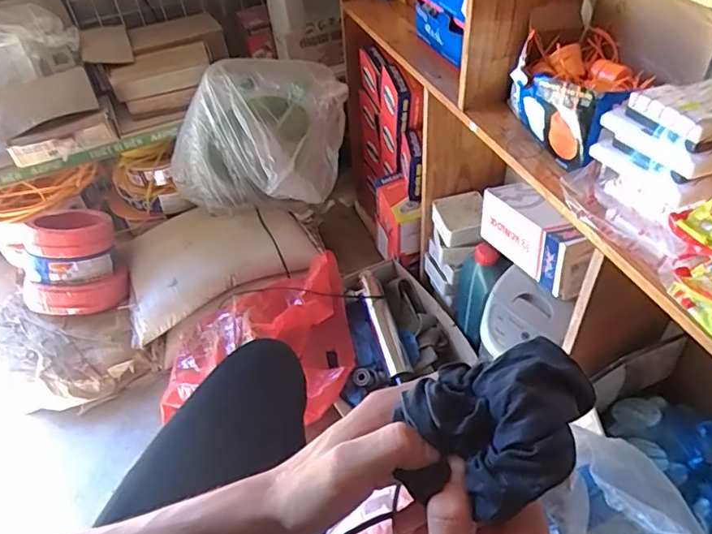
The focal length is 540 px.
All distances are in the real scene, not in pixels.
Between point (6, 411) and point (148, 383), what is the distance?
0.358m

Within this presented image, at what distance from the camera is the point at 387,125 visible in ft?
4.544

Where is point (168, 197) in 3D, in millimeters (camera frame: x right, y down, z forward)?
(-533, -197, 1525)

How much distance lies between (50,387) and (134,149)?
25.65 inches

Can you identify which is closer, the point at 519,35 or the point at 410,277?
the point at 519,35

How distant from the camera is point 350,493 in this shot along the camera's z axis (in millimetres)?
289

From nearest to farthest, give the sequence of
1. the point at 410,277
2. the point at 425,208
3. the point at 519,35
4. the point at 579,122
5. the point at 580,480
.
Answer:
the point at 580,480
the point at 579,122
the point at 519,35
the point at 425,208
the point at 410,277

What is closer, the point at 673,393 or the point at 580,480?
the point at 580,480

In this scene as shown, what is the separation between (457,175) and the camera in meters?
1.198

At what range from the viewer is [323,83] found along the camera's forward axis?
1.363 m

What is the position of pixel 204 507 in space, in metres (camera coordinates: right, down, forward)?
(-0.090, 0.144, 0.323)

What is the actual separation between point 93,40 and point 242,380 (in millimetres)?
1242

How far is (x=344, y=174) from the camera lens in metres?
1.702

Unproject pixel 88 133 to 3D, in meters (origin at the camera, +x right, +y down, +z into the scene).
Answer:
(-0.682, -0.340, 1.363)

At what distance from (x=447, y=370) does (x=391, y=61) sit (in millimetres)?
1090

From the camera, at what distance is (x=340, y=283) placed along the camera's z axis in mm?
1329

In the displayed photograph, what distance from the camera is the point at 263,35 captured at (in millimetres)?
1599

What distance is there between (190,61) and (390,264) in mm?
757

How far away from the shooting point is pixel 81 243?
1369 mm

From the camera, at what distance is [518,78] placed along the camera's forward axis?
2.540 ft

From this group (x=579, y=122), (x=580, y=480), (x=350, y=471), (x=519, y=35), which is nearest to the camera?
(x=350, y=471)

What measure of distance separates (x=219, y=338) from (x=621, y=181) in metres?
0.892

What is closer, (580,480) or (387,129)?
(580,480)
